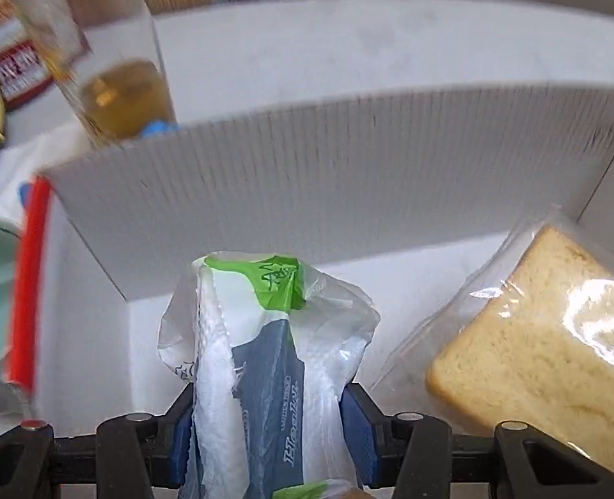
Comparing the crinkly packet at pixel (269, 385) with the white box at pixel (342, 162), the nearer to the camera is the crinkly packet.
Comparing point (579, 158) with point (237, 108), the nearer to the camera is point (579, 158).
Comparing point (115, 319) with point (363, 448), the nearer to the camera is point (363, 448).
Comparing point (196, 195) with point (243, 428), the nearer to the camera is point (243, 428).
